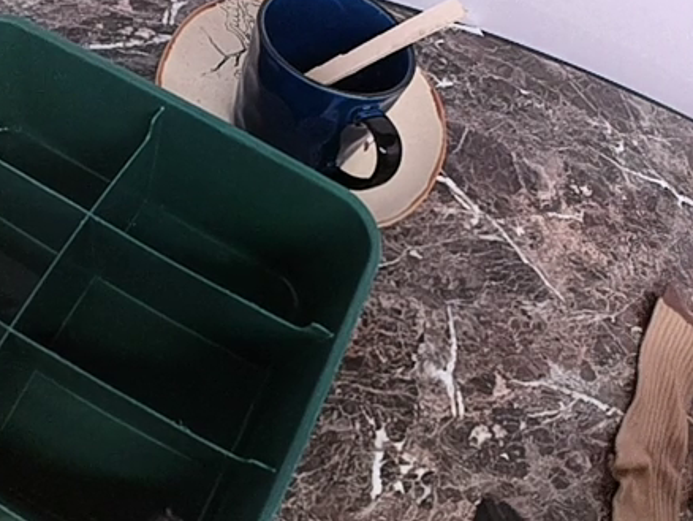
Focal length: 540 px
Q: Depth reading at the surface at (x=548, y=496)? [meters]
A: It's about 0.312 m away.
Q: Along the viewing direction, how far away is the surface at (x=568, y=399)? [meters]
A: Approximately 0.350 m.
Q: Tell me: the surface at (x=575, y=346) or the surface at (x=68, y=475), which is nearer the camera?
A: It looks like the surface at (x=68, y=475) is nearer.
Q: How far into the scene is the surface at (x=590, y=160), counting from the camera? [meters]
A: It's about 0.479 m away.
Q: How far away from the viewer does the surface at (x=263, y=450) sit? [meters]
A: Close to 0.218 m.
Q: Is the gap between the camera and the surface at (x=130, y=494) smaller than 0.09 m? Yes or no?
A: no
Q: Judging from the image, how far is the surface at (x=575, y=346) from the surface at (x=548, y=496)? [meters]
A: Best guess: 0.113 m.
